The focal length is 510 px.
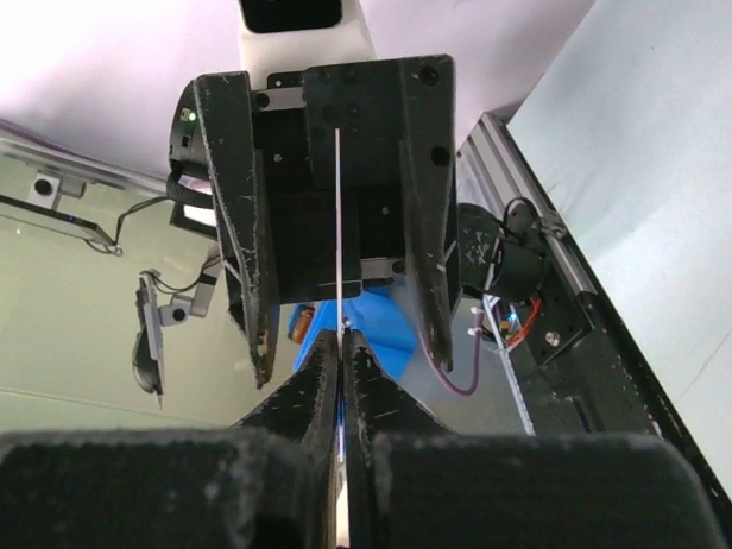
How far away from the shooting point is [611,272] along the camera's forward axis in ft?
1.596

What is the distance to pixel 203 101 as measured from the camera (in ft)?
0.639

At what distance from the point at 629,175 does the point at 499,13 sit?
1.023 feet

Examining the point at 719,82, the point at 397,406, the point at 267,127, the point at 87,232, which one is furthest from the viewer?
the point at 87,232

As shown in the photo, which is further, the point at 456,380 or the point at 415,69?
the point at 456,380

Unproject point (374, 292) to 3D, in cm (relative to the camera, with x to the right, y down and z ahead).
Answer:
(1.4, 3.1, 86.2)

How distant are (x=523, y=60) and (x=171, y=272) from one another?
2.227 feet

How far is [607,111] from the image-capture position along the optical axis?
54.7cm

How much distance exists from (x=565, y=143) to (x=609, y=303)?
0.207 meters

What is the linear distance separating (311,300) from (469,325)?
0.465 meters

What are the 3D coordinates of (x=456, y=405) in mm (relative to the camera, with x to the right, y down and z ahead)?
(113, 165, 647)

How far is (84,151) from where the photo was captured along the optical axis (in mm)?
748

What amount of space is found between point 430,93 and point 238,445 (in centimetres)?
18.7

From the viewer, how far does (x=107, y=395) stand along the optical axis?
1.221m

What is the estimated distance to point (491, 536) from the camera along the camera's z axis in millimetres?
31

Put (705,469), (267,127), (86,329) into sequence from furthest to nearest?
(86,329), (705,469), (267,127)

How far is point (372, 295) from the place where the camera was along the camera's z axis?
847 mm

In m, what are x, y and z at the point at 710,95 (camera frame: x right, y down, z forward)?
(0.291, -0.152, 0.443)

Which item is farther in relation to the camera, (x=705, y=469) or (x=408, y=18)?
(x=408, y=18)

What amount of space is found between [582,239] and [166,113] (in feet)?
1.872

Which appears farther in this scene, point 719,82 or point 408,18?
point 408,18

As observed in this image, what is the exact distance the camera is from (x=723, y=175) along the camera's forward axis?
16.29 inches

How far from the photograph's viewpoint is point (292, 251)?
0.228 metres
